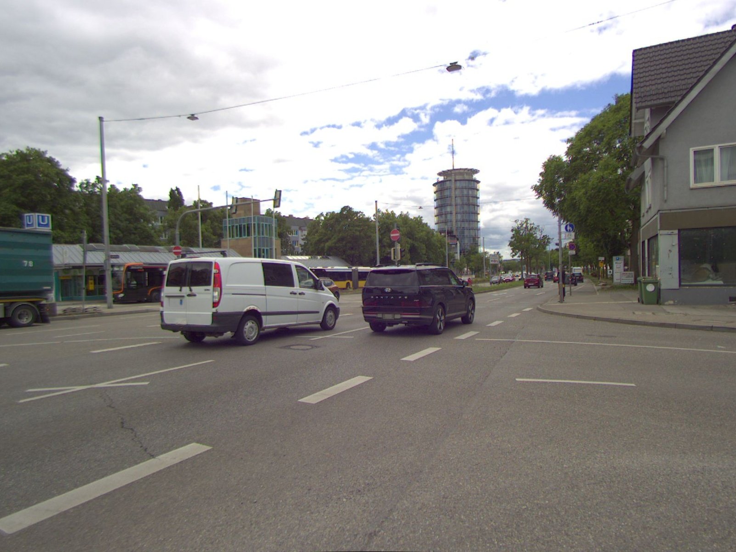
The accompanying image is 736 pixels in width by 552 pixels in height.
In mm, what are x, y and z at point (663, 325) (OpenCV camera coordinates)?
(7726, 1243, 11774)

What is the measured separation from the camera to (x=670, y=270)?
58.3 feet

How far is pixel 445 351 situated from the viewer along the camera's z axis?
824 centimetres

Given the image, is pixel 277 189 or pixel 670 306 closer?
pixel 670 306

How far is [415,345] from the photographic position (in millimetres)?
9070

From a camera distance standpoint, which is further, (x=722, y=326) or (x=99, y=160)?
(x=99, y=160)

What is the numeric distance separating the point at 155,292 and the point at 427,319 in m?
6.01

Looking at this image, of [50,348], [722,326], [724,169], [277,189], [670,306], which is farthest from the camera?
[277,189]

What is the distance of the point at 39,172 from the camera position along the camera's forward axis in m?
48.8

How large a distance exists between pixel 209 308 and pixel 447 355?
473cm

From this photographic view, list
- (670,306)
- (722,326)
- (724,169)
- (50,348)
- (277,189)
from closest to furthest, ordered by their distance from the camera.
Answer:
(50,348) < (722,326) < (670,306) < (724,169) < (277,189)

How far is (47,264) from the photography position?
60.4ft

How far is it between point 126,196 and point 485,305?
196 feet

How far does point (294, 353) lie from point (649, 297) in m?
16.2

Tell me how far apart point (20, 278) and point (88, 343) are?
421 inches

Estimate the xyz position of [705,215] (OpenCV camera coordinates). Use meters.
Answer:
(12.87, -2.20, 17.19)

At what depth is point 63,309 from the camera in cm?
1909

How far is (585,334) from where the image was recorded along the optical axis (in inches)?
407

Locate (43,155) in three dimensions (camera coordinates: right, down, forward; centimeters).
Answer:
(-3671, -1315, 5159)

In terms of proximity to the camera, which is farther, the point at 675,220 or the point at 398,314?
the point at 675,220

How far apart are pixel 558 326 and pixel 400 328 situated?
404 cm

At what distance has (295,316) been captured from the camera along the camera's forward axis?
11516 mm

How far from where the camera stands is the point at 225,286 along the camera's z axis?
939 cm
